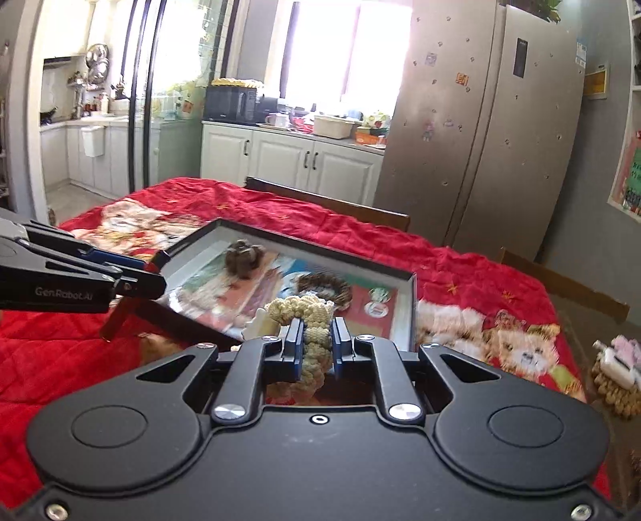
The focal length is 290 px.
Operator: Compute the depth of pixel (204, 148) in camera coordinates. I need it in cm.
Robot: Approximately 207.0cm.
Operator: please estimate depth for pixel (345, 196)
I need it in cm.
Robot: Maybe 185.7cm.
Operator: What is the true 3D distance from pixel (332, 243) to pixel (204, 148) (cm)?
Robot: The distance is about 193.7cm.
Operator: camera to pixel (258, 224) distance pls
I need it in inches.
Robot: It's roughly 22.2in from the lens.
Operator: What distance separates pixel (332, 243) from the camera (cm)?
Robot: Pixel (332, 243) sits about 53.8cm away.
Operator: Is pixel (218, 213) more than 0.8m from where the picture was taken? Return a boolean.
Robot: False
